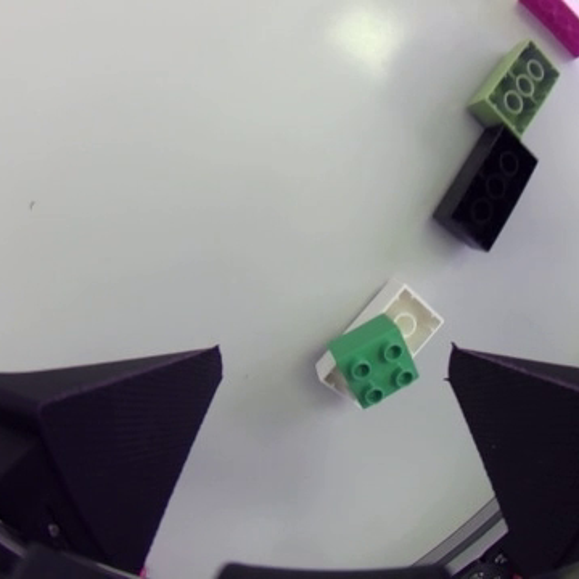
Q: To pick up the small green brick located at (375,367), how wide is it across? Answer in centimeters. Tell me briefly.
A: 3.0 centimetres or so.
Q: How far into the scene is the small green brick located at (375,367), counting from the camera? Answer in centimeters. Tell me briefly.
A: 15.7 centimetres.
